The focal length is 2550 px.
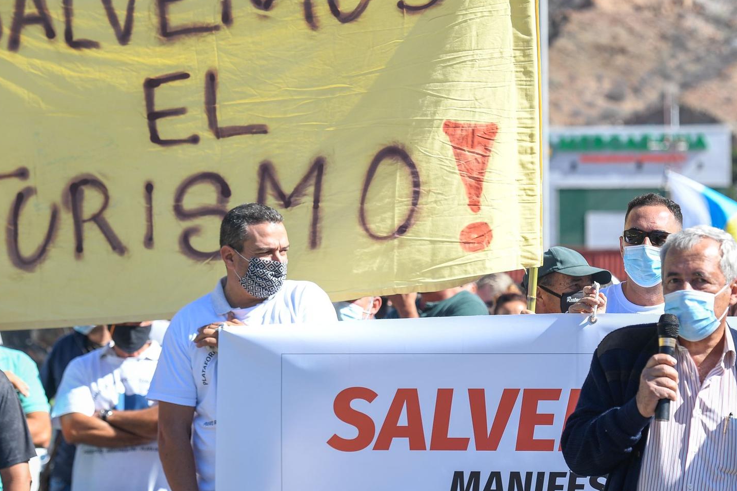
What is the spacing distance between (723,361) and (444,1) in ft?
11.3

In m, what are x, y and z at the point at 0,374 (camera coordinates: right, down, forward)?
(-1.26, 0.44, 8.76)

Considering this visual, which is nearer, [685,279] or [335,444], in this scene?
[685,279]

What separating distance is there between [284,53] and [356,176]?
0.66 meters

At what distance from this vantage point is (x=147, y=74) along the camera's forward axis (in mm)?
10143

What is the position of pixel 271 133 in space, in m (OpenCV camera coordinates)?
(-0.38, -0.43, 9.90)

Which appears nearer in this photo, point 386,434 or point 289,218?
point 386,434

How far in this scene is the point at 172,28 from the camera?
33.4 ft

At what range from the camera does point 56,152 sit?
33.2ft

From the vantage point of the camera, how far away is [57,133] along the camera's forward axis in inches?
401

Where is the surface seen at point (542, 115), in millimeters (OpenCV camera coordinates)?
(656, -491, 9591)

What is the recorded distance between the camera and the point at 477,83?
9424 mm

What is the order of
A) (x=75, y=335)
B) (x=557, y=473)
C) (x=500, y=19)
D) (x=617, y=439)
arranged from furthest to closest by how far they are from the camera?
(x=75, y=335) → (x=500, y=19) → (x=557, y=473) → (x=617, y=439)

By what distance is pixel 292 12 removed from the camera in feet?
32.8

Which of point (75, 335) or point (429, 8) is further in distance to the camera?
point (75, 335)

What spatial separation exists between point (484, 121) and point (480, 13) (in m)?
0.43

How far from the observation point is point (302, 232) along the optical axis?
9.65 m

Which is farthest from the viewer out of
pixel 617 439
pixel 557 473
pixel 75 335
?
pixel 75 335

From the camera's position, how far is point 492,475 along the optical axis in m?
8.03

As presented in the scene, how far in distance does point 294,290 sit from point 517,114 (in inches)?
54.2

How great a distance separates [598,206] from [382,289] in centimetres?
6941

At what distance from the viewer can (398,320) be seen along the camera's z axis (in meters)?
8.23

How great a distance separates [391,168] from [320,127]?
405 mm
